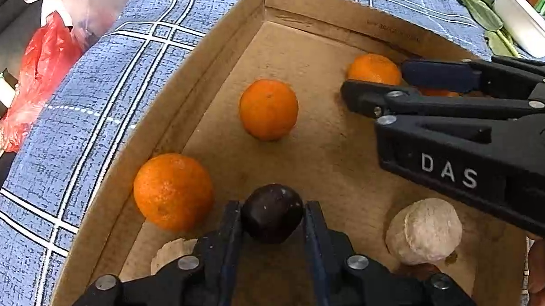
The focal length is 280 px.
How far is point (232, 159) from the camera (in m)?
0.15
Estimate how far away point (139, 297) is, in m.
0.06
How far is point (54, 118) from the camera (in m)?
0.14
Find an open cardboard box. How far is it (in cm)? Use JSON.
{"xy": [194, 85], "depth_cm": 14.5}
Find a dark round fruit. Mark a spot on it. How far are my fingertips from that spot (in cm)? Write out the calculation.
Where the fingertips would meet: at (273, 208), depth ≈ 13.1 cm
Dark round fruit: at (273, 214), depth ≈ 11.2 cm
Ahead = object depth − fingertip depth = 11.2 − 13.1 = -1.9 cm
Right of the fingertips ≈ 0.0 cm
Down from the fingertips ≈ -0.2 cm
Total distance = √(ahead² + right² + down²) = √((-1.9)² + 0.0² + (-0.2)²) = 1.9 cm
